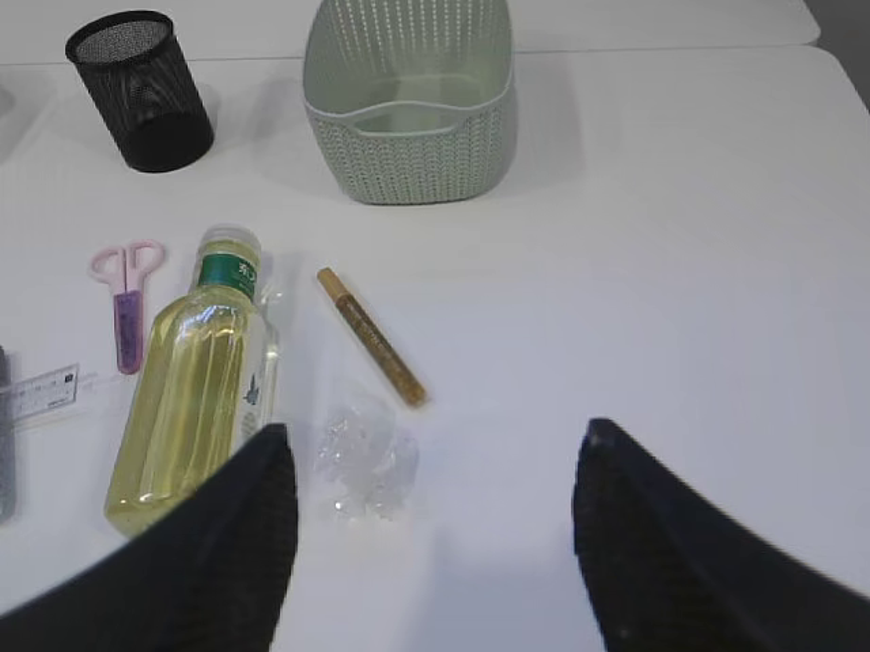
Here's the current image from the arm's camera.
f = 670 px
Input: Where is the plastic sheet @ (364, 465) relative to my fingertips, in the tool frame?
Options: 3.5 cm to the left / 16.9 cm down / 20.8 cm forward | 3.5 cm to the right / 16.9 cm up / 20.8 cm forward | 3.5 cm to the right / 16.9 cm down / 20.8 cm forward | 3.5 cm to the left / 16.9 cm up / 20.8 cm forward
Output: 3.5 cm to the left / 16.9 cm down / 20.8 cm forward
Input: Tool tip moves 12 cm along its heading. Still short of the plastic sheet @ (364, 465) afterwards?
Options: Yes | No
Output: Yes
